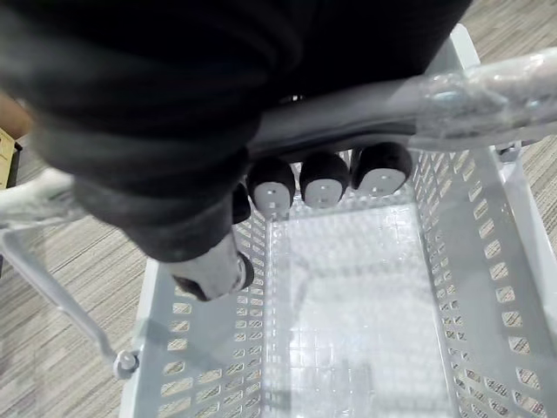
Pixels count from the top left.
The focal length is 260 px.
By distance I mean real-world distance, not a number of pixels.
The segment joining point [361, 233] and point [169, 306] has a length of 26.3 centimeters.
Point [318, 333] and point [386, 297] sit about 9.7 centimeters from each other.
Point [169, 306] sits 21.2 centimeters from the camera.
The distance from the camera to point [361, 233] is 36.5 centimeters.
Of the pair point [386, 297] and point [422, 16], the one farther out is point [386, 297].
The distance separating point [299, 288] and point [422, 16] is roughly 33.1 centimeters.
